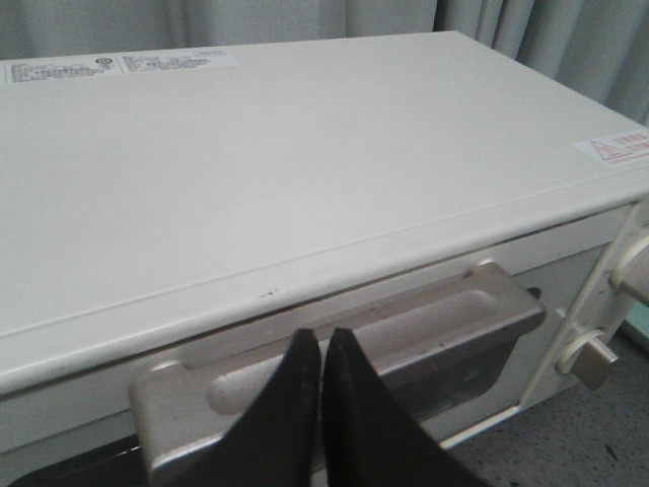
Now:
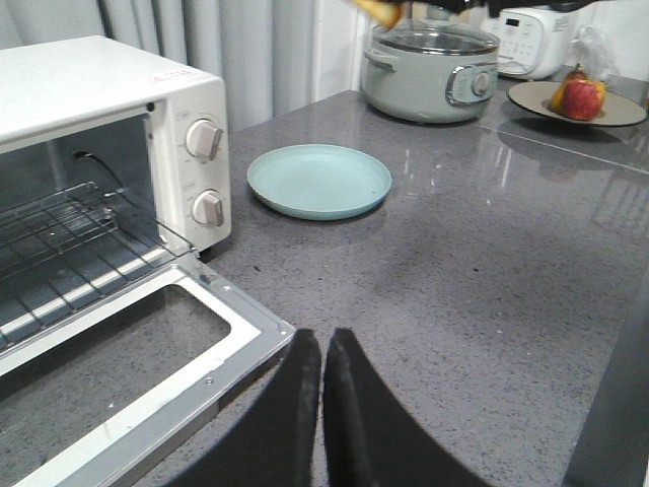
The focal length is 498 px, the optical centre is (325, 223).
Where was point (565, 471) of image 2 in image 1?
out of view
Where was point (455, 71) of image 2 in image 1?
out of view
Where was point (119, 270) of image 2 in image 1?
hidden
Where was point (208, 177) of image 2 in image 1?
[606, 312]
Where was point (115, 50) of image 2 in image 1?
[494, 68]
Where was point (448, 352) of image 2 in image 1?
out of view
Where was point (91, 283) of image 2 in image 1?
hidden
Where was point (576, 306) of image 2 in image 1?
out of view
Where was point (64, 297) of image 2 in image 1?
hidden
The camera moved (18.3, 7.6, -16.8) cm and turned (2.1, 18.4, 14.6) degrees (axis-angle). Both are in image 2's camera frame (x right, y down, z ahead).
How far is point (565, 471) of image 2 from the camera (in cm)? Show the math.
In image 1: out of view, so can't triangulate
Estimated depth: about 37.1 cm
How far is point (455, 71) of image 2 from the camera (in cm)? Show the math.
In image 1: out of view, so can't triangulate
Estimated depth: about 86.5 cm
